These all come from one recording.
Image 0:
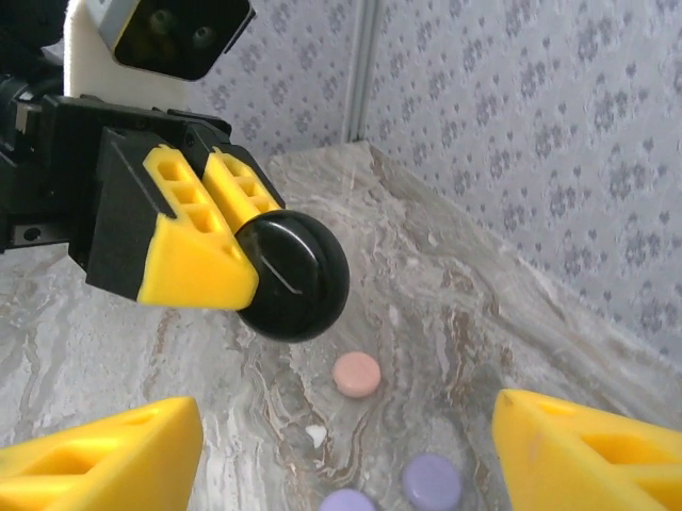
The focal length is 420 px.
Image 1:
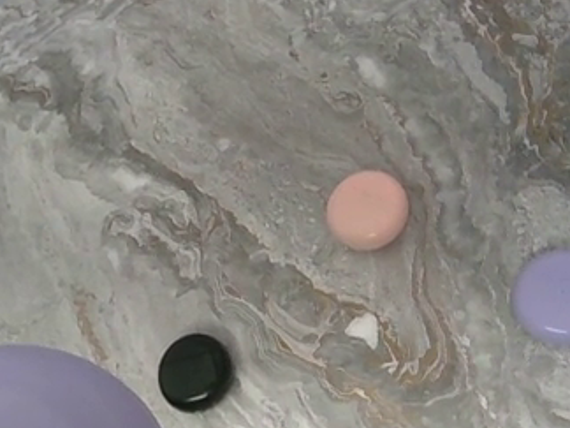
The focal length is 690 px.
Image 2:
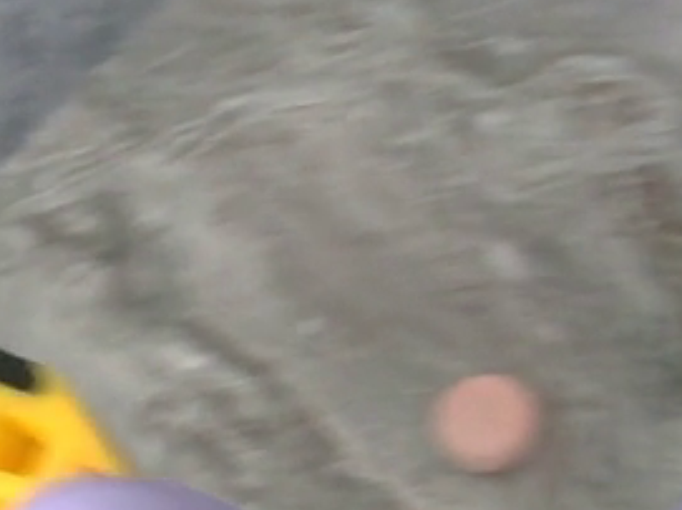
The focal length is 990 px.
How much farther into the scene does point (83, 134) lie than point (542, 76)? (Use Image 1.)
14.3 centimetres.
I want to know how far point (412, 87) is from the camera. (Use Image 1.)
45.9 centimetres.
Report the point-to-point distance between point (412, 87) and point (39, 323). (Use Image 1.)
31.6 centimetres.
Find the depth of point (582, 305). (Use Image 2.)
50.7 centimetres.
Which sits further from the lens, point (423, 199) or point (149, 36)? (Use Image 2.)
Point (149, 36).
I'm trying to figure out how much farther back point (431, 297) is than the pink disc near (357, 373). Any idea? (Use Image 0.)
12.5 centimetres.
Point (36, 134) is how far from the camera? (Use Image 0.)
14.7 centimetres.
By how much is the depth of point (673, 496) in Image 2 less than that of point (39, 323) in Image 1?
7.7 centimetres.
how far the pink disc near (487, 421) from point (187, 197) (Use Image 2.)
30.2 centimetres.
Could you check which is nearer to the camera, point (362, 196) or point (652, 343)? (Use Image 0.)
Point (652, 343).
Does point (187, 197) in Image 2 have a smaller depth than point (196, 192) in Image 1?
No.
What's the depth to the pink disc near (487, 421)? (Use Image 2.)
46.1 centimetres.
